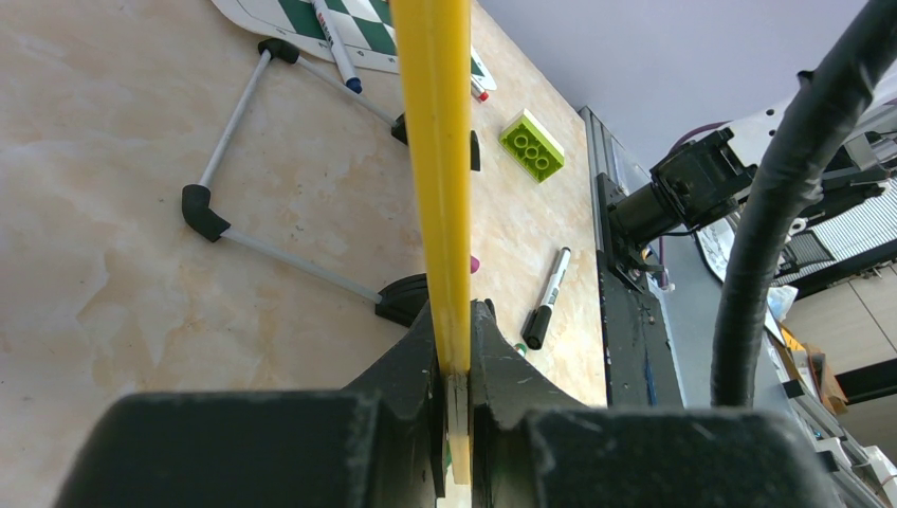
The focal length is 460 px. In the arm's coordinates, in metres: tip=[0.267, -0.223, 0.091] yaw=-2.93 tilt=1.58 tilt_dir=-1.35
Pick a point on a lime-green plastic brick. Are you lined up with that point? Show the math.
Lime-green plastic brick: pixel (528, 142)
Where the gripper would land if lowered vertically: (330, 398)
Gap right in the picture ≈ 0.150 m
Gap up in the picture ≈ 0.308 m
Picture right, in the arm's axes = (cos(yaw), sin(yaw)) = (cos(-2.93), sin(-2.93)) = (-0.978, -0.210)
Picture up, in the arm's axes = (-sin(yaw), cos(yaw)) = (0.210, -0.978)
Move = gap right × picture right + gap up × picture up = 0.150 × (-0.978, -0.210) + 0.308 × (0.210, -0.978) = (-0.082, -0.333) m
Target = tip + move = (0.267, -0.223) + (-0.082, -0.333) = (0.185, -0.556) m
Distance to move = √((-0.082)² + (-0.333)²) = 0.343 m
Lined up (within 0.02 m)? 0.343 ≥ 0.02, so no
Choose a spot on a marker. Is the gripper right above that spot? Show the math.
Marker: pixel (328, 23)
Where the gripper would land if lowered vertically: (330, 398)
Gap right in the picture ≈ -0.065 m
Gap up in the picture ≈ 0.260 m
Picture right, in the arm's axes = (cos(yaw), sin(yaw)) = (cos(-2.93), sin(-2.93)) = (-0.978, -0.210)
Picture up, in the arm's axes = (-sin(yaw), cos(yaw)) = (0.210, -0.978)
Move = gap right × picture right + gap up × picture up = -0.065 × (-0.978, -0.210) + 0.260 × (0.210, -0.978) = (0.118, -0.241) m
Target = tip + move = (0.267, -0.223) + (0.118, -0.241) = (0.385, -0.464) m
Distance to move = √(0.118² + (-0.241)²) = 0.268 m
Lined up (within 0.02 m)? 0.268 ≥ 0.02, so no
